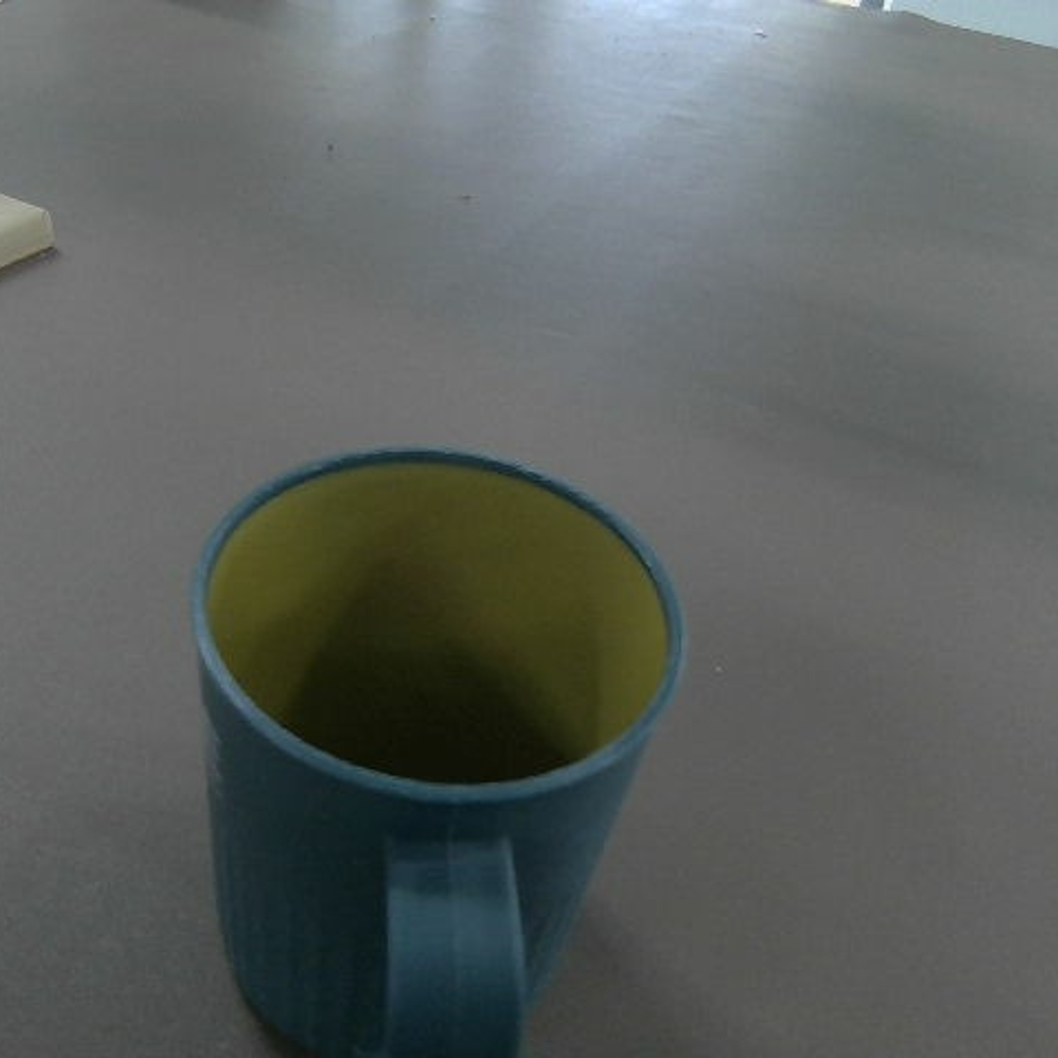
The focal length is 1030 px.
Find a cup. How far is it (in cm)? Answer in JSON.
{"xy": [441, 640], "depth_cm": 22.1}
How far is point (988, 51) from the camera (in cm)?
98.0
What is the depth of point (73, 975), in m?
0.212
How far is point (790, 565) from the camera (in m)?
0.340
